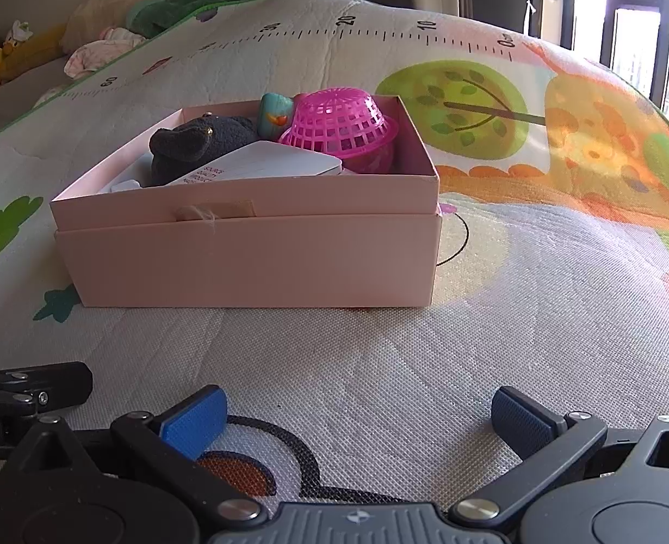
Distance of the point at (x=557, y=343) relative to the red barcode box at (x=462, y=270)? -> I can't find the red barcode box in this picture.
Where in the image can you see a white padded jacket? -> This photo doesn't show any white padded jacket.
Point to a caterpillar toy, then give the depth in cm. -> This image doesn't seem to have a caterpillar toy in it.
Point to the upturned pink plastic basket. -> (x=339, y=121)
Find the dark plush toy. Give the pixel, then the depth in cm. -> (x=195, y=145), 22.9 cm
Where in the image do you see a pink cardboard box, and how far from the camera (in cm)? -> (x=255, y=265), 18.7 cm
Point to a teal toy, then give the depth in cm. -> (x=275, y=112), 29.3 cm
